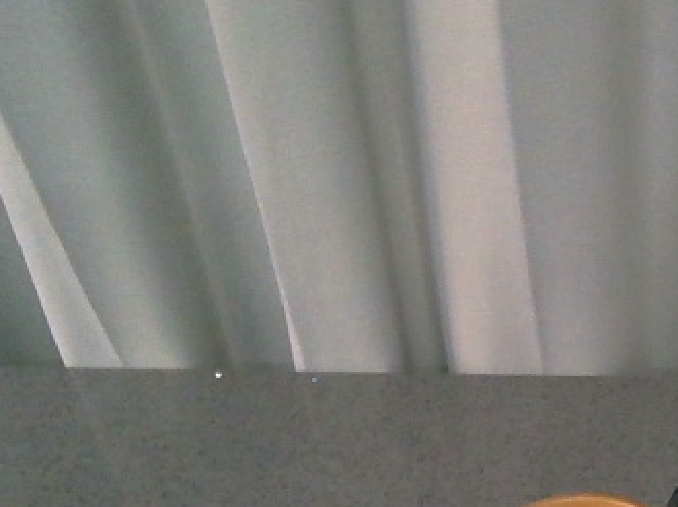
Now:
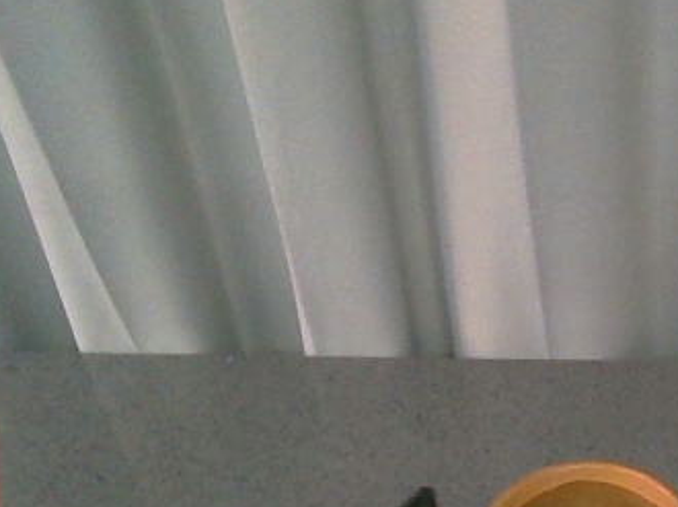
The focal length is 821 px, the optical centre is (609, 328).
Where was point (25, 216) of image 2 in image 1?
[8, 229]
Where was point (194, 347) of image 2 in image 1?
[180, 362]
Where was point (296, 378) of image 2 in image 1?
[285, 394]
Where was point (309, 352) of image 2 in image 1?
[298, 367]
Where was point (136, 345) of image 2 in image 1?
[122, 361]
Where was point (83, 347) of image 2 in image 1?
[67, 363]
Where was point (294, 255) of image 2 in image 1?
[283, 269]
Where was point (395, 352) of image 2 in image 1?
[386, 366]
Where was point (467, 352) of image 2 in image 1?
[460, 366]
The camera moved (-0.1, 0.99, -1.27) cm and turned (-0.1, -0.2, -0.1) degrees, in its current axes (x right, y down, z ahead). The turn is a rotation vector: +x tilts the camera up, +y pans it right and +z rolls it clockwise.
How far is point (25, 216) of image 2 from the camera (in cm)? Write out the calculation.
Match in image 1: (8, 229)
Lens distortion: too large to triangulate
Estimated depth ≈ 64.1 cm
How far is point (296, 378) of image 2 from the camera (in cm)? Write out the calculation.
Match in image 1: (285, 394)
Lens distortion: small
Corrected for the turn = (285, 394) rotated by (0.1, 0.2, 0.1) degrees = (288, 392)
Disparity in y = 392 - 378 = 14 px
Pixels from centre = 392 - 328 = 64 px
Depth = (focal length * move down - pixels from centre * move ahead) / disparity = (821 * 0.99 - 64 * (-1.27)) / 14 = (812.79 - (-81.28)) / 14 = 894.07 / 14 = 63.9 cm
